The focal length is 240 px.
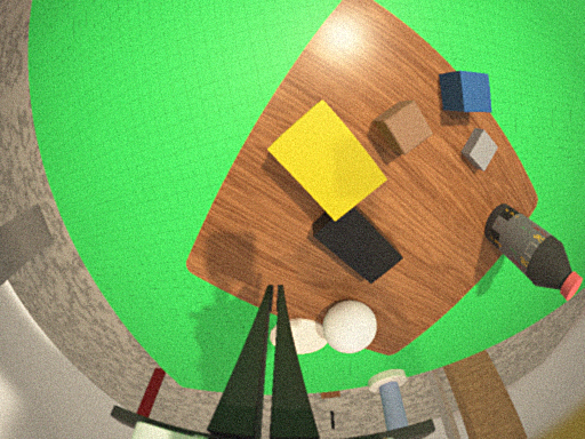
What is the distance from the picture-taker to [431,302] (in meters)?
0.319

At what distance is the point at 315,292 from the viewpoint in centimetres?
30.8

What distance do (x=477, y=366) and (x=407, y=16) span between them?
1.862m

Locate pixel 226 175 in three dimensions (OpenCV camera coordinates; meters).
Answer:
(-0.070, -0.047, 0.242)

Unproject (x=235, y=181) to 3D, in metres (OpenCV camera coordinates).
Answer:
(-0.060, -0.041, 0.245)

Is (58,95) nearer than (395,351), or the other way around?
(58,95)

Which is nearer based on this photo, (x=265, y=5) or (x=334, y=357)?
(x=265, y=5)

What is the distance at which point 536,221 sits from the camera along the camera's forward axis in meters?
0.252

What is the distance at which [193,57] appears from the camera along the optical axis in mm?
188

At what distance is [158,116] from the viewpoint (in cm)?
21.4

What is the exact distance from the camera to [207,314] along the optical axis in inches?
13.41

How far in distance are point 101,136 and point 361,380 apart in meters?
0.652

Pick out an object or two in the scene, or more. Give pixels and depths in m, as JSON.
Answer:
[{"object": "ball", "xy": [350, 326], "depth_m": 0.256}, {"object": "coaster", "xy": [304, 335], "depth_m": 0.345}, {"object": "bottle", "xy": [531, 250], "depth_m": 0.168}, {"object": "cube", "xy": [403, 126], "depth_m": 0.180}, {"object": "block", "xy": [479, 149], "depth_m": 0.198}]

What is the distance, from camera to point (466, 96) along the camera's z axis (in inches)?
6.21

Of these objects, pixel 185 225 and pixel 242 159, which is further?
pixel 185 225

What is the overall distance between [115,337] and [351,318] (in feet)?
7.434

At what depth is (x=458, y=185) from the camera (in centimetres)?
23.7

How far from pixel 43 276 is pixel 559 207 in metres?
3.071
